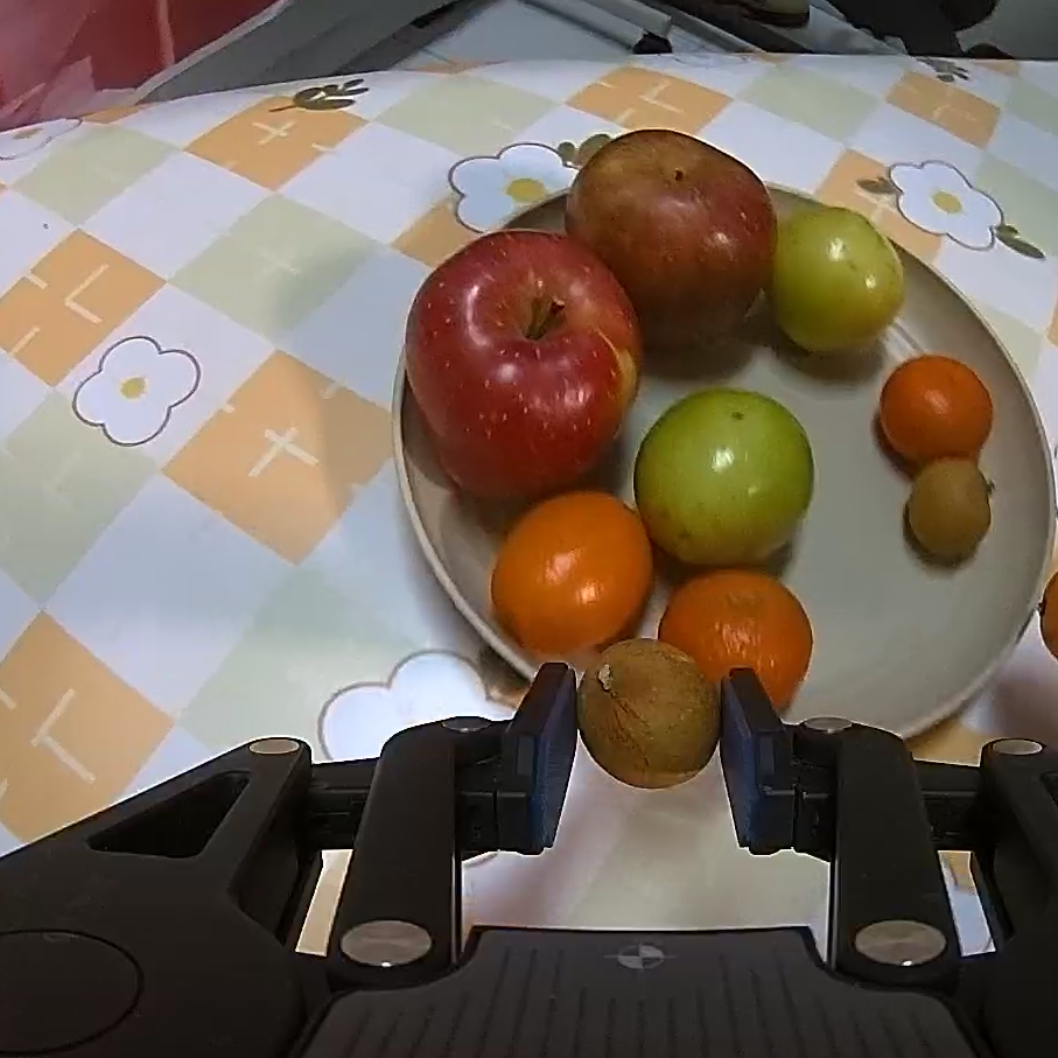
(1) Does the dark red apple near (520, 326) measure wider than 0.032m across?
Solution: Yes.
(2) Identify the one closer to the camera: the beige plate near (909, 637) or the dark red apple near (520, 326).
Solution: dark red apple
(3) Straight-line distance, the small brown fruit near (644, 710) to the beige plate near (909, 637)? Use m. Digits only.
Solution: 0.122
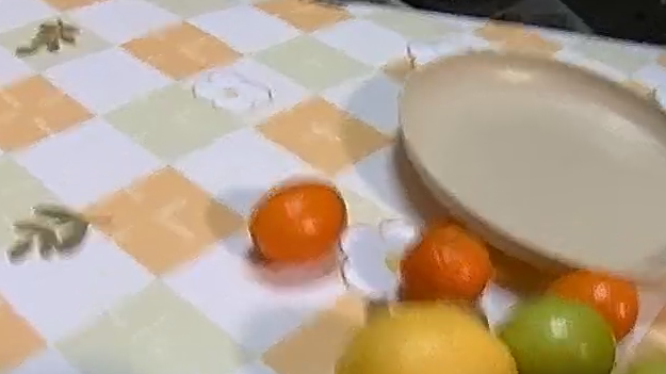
(4) Does the small glossy orange near (302, 218) measure wider than 0.062m across?
Solution: No.
(5) Identify the one closer to the camera: the small glossy orange near (302, 218) or the beige plate near (568, 166).
Solution: small glossy orange
(6) Straight-line distance, the beige plate near (568, 166) to the small glossy orange near (302, 218)? Use m. Digits only.
Solution: 0.182
